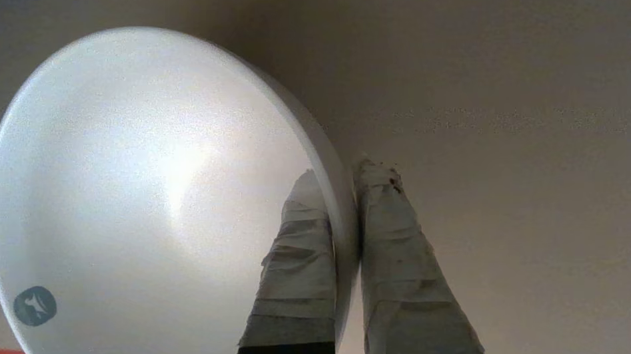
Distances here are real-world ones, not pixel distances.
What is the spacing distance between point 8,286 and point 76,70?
74 mm

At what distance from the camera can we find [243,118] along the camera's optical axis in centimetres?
15.4

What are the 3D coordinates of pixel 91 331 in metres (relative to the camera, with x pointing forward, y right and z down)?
(0.145, -0.078, 0.054)

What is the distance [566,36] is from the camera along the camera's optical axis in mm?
203

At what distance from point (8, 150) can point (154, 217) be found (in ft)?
0.17

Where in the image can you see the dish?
(147, 211)

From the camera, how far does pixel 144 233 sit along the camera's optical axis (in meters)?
0.17

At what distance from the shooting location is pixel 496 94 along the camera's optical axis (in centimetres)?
20.1

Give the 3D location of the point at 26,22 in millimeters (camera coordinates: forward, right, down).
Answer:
(230, -153, -82)

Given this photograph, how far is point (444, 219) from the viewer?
18.6 cm

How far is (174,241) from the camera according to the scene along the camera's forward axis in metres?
0.17

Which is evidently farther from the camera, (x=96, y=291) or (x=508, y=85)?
(x=508, y=85)

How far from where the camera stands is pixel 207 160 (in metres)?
0.17

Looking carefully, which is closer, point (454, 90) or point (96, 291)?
point (96, 291)

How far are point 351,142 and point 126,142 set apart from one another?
0.10m

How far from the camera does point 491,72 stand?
8.01 inches

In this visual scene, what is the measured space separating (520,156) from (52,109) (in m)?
0.18

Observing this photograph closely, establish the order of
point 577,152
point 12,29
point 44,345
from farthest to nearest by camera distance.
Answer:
1. point 12,29
2. point 577,152
3. point 44,345
